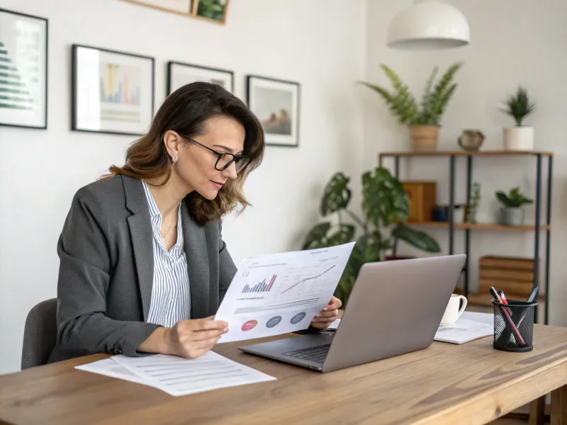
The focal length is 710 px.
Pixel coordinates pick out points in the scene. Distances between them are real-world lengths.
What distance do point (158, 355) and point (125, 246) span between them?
382mm

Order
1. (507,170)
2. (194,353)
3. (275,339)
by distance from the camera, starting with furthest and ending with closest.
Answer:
(507,170)
(275,339)
(194,353)

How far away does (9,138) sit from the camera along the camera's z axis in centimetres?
301

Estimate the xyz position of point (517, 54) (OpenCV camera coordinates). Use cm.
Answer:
(146, -98, 443)

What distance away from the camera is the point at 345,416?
43.4 inches

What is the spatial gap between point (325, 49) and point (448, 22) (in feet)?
5.08

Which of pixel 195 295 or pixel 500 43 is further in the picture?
pixel 500 43

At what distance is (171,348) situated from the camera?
1.43 metres

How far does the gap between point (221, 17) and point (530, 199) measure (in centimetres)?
215

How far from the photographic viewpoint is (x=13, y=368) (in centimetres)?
314

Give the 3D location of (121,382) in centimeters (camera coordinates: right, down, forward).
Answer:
(-29, 30, 126)

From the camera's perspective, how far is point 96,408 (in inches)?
43.9

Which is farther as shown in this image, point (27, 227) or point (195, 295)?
point (27, 227)

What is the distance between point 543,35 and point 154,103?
2.41 metres

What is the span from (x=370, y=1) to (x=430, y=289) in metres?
3.90

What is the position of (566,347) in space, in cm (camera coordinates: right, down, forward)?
(65, 31, 163)

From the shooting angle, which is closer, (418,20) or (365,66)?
(418,20)

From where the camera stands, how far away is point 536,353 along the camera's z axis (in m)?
1.57

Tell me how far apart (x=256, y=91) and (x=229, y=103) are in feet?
7.46

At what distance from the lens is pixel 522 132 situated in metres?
4.18

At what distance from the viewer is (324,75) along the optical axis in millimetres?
4695

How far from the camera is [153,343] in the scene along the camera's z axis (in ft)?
4.75

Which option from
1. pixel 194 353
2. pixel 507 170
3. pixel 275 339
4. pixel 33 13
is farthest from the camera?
pixel 507 170
